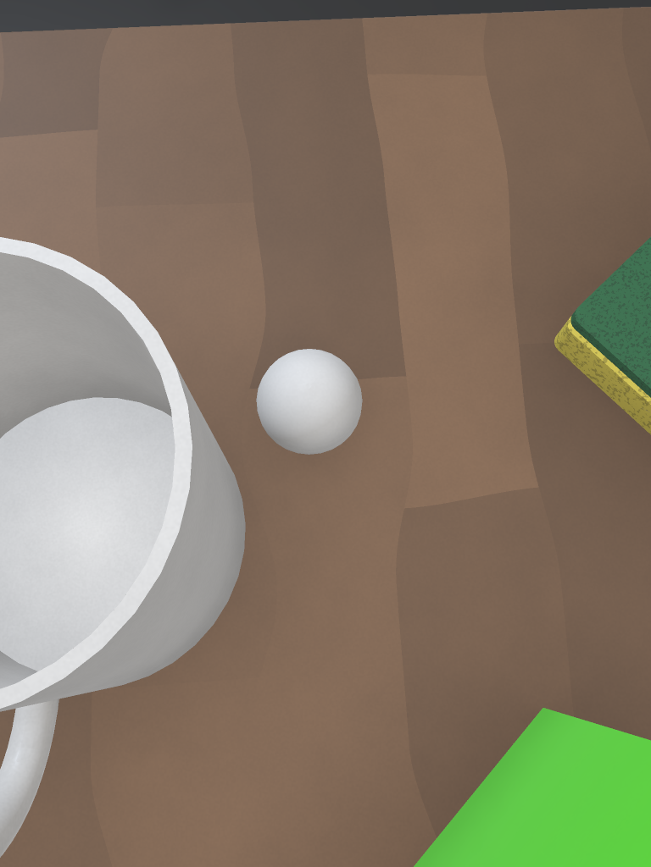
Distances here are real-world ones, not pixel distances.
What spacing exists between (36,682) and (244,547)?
0.107 meters

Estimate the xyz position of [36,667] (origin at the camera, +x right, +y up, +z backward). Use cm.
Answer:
(-8.0, -6.4, -22.4)

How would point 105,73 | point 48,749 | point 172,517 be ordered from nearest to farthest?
point 172,517, point 48,749, point 105,73

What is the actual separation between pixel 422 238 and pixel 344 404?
73 mm

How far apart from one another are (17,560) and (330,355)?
0.348 feet

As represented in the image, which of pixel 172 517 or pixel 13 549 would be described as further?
pixel 13 549

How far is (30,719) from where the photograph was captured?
0.198 m

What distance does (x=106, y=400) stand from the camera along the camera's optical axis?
0.796 ft

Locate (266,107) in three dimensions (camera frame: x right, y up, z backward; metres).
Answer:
(-0.020, 0.109, -0.272)

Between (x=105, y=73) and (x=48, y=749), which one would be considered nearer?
(x=48, y=749)

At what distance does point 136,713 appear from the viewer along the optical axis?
0.224m

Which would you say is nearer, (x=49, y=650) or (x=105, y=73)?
(x=49, y=650)

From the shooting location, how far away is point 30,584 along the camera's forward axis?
0.229 m

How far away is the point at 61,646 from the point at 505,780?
12.3 cm

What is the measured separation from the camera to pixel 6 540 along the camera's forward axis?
0.762ft

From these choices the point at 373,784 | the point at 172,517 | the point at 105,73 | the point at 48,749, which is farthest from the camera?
the point at 105,73

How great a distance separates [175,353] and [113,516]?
0.053m

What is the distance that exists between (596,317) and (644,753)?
12.2cm

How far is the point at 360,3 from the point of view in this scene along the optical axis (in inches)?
44.69

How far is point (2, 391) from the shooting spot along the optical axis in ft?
0.717

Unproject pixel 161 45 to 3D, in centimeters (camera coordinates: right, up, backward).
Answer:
(-5.6, 13.3, -27.8)

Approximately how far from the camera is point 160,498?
0.235 meters

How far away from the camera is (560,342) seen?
0.244 meters
